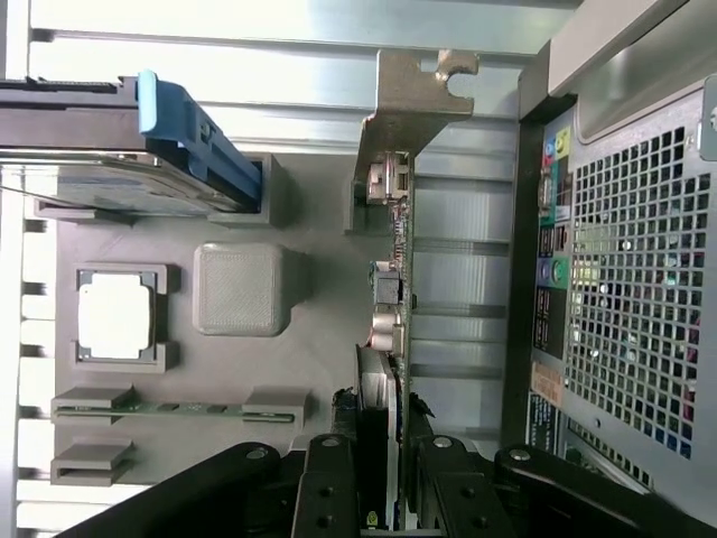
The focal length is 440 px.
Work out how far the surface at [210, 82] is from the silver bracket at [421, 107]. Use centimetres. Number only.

22.3

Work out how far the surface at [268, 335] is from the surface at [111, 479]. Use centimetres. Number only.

19.1

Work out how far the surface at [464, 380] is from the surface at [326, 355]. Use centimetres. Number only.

9.0

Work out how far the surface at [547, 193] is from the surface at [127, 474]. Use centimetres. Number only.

30.7

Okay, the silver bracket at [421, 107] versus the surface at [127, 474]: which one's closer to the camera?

silver bracket at [421, 107]

